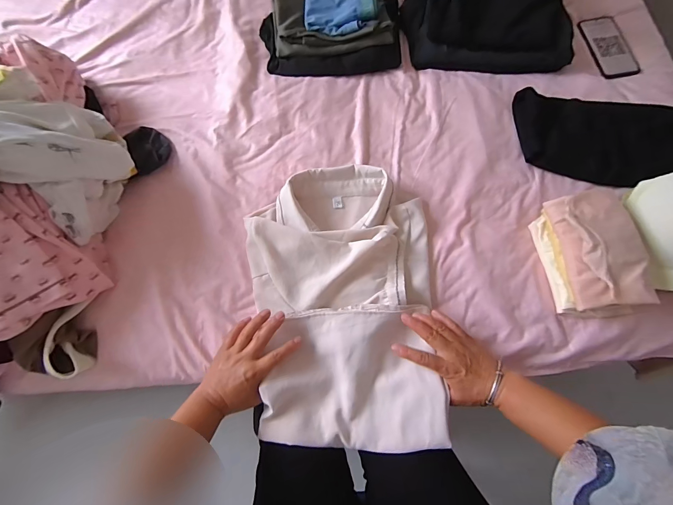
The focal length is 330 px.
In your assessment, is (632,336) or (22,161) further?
(632,336)

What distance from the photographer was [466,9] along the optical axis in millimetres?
644

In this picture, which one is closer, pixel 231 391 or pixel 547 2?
pixel 231 391

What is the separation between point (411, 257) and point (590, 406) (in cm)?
86.9

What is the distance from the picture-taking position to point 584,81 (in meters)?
0.676

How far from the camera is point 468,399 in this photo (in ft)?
1.452

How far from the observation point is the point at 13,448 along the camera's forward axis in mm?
1124

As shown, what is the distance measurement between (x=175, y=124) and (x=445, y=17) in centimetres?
57.9

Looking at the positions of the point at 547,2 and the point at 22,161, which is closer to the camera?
the point at 22,161

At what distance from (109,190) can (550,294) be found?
760mm

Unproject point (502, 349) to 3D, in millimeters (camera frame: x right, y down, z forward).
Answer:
(266, 156, 524)

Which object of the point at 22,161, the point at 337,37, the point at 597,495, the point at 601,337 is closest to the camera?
the point at 597,495

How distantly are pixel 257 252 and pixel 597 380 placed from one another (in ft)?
3.461

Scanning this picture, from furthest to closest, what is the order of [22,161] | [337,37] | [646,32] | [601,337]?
[646,32]
[337,37]
[601,337]
[22,161]

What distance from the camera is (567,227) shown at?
526mm

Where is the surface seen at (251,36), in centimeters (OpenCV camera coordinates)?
(-17.9, -45.3, 68.8)

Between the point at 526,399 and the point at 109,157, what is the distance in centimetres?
69.4

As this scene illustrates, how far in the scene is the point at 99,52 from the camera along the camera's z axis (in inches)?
26.69

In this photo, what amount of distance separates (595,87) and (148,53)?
92.5 cm

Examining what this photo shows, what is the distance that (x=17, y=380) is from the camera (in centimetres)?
53.4

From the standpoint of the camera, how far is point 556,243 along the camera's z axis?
0.546m

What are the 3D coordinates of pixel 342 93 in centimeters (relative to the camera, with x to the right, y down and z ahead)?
(1.1, -32.2, 66.2)

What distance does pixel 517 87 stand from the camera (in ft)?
2.194
